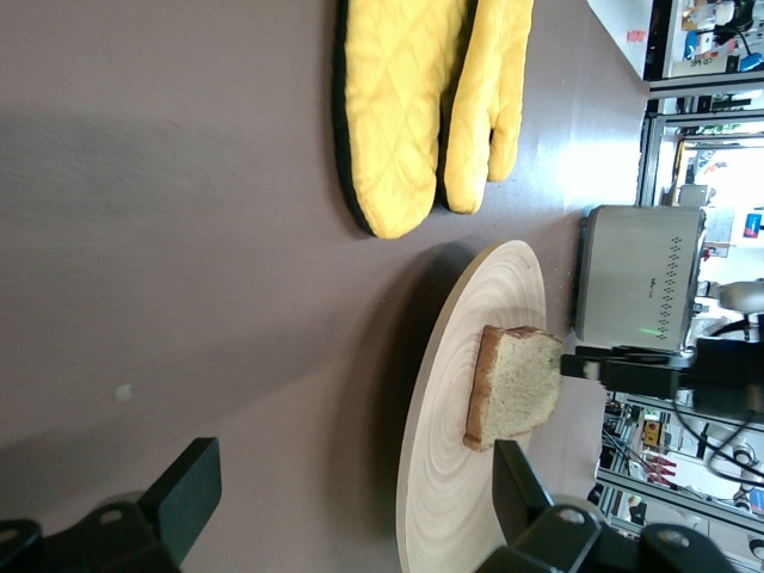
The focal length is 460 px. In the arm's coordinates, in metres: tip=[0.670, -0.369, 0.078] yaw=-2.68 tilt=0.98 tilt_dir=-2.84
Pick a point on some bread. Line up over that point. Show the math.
Bread: pixel (516, 387)
Where the gripper would land: (216, 410)
Offset right in the picture ≈ 0.301 m
Offset up in the picture ≈ -0.095 m, ignoring height (the point only appears above the landing spot because of the viewpoint)
Picture right, in the arm's axes = (cos(yaw), sin(yaw)) = (cos(-2.68), sin(-2.68)) = (-0.895, -0.445)
Picture up, in the arm's axes = (-sin(yaw), cos(yaw)) = (0.445, -0.895)
Move = offset right × picture right + offset up × picture up = 0.301 × (-0.895, -0.445) + (-0.095) × (0.445, -0.895) = (-0.312, -0.049) m
Target = tip + move = (0.670, -0.369) + (-0.312, -0.049) = (0.358, -0.418) m
Distance to move = √((-0.312)² + (-0.049)²) = 0.316 m
Lined up before moving (within 0.02 m)? 0.316 ≥ 0.02, so no
